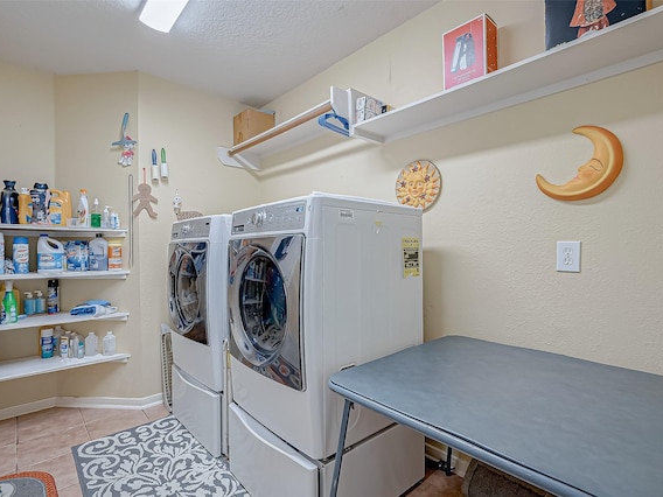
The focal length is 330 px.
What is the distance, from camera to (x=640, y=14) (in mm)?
1096

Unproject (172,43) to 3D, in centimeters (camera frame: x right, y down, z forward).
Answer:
(-107, -137, 219)

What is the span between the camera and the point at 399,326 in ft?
5.25

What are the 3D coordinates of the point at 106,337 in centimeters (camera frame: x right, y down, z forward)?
(-169, 67, 243)

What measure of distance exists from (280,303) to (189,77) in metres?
2.24

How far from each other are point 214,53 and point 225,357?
6.76 feet

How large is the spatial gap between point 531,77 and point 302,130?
4.99 feet

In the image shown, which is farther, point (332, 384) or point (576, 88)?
point (576, 88)

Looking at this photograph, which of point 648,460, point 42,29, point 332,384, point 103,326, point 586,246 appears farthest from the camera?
point 103,326

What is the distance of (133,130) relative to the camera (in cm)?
249

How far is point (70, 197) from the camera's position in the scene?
2456mm

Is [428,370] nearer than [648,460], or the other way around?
[648,460]

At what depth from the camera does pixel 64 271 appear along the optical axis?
7.51 ft

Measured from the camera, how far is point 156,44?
7.19 feet

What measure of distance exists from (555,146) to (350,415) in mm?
1461

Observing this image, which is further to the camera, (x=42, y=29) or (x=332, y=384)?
(x=42, y=29)

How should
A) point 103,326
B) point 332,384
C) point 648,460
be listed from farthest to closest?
point 103,326
point 332,384
point 648,460

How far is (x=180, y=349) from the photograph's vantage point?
85.7 inches

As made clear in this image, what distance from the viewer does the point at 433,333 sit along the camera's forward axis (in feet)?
6.37

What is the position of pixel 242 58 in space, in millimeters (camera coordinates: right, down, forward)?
(-656, -1387, 2405)

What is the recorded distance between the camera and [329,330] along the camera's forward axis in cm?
128

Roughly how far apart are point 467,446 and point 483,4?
197 centimetres

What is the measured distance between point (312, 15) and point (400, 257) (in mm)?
1543
